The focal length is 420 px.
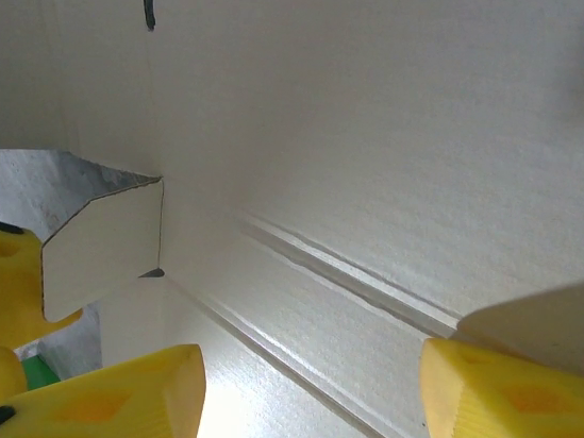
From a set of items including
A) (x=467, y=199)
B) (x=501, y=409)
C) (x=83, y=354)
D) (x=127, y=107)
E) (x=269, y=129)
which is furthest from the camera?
(x=83, y=354)

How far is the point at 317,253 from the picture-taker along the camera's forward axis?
0.112 metres

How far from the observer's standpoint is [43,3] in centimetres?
19.4

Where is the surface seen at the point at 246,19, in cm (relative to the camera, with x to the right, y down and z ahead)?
(-1.2, -5.4, 11.2)

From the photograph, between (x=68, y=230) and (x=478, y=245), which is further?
(x=68, y=230)

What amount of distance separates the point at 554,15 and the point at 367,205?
0.169 ft

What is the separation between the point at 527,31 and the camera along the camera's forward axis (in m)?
0.068

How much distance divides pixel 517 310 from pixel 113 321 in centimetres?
19.5

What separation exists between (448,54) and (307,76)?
0.117 ft

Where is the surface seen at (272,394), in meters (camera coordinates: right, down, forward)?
(-0.006, 0.058, 0.139)

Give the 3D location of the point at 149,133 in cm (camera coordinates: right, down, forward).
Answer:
(-5.3, -3.2, 15.6)

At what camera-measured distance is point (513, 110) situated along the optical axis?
73 mm

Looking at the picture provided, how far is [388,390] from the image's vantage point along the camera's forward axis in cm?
10.6

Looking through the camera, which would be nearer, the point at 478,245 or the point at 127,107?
the point at 478,245

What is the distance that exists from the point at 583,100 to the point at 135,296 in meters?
0.183

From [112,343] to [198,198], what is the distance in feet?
0.410

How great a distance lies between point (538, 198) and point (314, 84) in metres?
0.056

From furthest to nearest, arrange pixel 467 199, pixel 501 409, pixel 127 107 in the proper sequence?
pixel 127 107
pixel 467 199
pixel 501 409

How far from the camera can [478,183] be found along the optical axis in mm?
80

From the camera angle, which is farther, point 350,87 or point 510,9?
point 350,87

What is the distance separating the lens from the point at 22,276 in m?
0.133

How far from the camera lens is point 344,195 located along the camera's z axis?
0.102m

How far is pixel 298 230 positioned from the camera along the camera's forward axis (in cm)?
11.5
